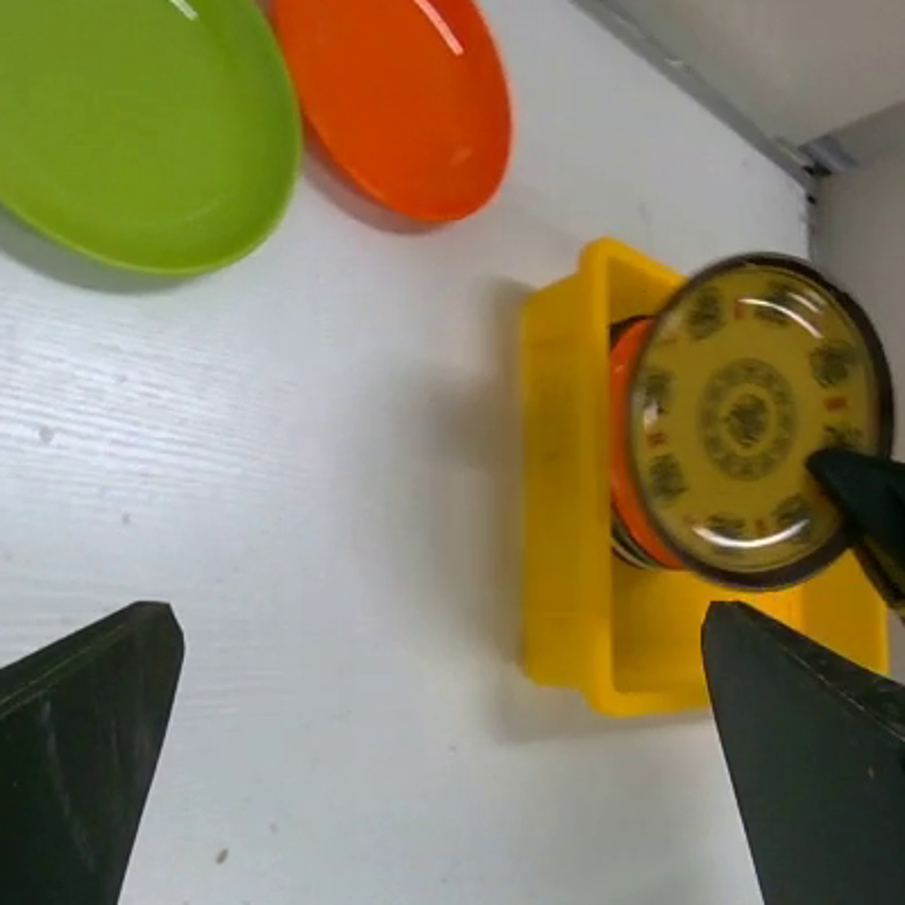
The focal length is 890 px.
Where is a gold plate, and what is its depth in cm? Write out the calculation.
Pixel: (760, 373)
Endpoints: (689, 567), (821, 275)
Size in the image = √((821 − 689)² + (567 − 275)²) = 320 px
Physical size ≈ 14.5 cm
Distance from the camera = focal length × physical size ÷ size in the image = 890 × 14.5 ÷ 320 = 40.3 cm
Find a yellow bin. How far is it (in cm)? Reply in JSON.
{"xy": [579, 618], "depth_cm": 44.0}
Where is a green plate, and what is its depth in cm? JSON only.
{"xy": [119, 103], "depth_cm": 33.2}
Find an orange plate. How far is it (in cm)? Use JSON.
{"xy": [391, 55], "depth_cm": 43.5}
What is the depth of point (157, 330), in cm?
34.3
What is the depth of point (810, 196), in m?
0.810
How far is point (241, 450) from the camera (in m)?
0.364
